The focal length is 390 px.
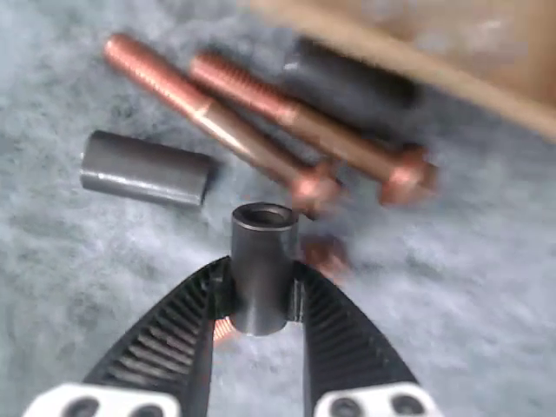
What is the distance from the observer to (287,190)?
0.13m

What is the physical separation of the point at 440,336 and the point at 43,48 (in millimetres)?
169

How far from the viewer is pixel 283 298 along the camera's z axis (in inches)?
4.58

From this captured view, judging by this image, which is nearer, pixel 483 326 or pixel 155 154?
pixel 155 154

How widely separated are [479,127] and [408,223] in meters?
0.04

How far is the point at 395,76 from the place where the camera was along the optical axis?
11.1 cm

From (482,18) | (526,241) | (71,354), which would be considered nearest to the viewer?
(482,18)

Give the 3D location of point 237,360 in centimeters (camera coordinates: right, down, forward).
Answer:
(-2.0, 6.3, 16.4)

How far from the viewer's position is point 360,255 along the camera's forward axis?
0.14m

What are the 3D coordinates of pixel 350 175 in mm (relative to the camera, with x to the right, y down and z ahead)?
(21, -11, 130)

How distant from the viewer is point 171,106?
120mm

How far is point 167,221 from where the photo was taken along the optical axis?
0.14m

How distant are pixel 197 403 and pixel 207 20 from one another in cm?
9.9

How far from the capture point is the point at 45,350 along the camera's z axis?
0.16 metres

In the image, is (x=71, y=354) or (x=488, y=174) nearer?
(x=488, y=174)

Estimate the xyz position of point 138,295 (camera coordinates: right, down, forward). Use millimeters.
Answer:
(-57, 33, 152)

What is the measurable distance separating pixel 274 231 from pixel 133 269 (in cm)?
7.0

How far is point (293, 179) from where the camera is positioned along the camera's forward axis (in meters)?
0.12

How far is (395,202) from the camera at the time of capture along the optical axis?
0.13 metres

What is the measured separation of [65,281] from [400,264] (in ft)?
0.41

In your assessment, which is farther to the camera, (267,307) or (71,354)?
(71,354)

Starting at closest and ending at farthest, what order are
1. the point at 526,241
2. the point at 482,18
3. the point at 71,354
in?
1. the point at 482,18
2. the point at 526,241
3. the point at 71,354
